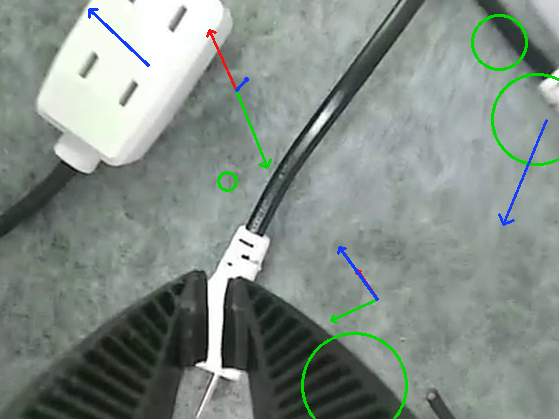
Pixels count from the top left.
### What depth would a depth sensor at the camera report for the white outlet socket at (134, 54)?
0.145 meters

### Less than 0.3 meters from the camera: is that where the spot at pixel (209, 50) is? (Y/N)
Y

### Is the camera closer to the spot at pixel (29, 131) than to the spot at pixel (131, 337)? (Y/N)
N

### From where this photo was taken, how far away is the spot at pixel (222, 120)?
0.167 meters

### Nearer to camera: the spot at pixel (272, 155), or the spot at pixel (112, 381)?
the spot at pixel (112, 381)

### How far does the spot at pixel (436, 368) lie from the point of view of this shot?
0.175 meters

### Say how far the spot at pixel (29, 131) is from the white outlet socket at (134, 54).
0.043 meters

